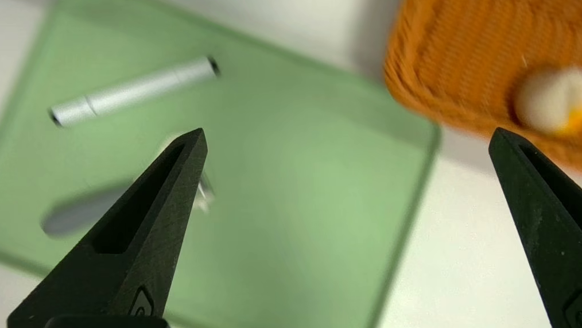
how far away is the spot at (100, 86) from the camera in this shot 0.353 m
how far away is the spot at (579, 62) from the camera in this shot 0.352 m
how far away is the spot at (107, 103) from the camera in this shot 0.339 m
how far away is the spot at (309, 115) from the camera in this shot 0.353 m
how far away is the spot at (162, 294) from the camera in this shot 0.089 m
